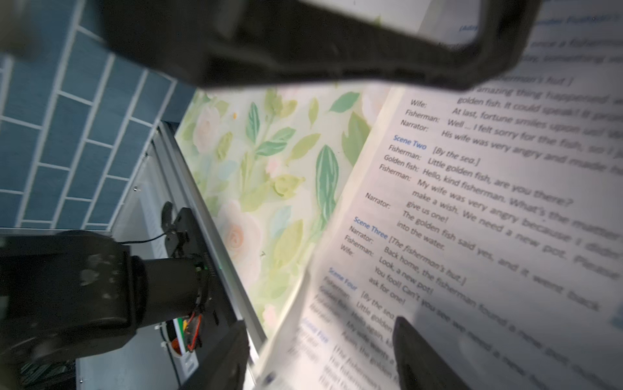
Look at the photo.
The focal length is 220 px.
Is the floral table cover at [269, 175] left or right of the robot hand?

Easy: left.

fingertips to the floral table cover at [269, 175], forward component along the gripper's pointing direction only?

148 mm from the fingertips.

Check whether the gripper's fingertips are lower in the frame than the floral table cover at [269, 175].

Yes.

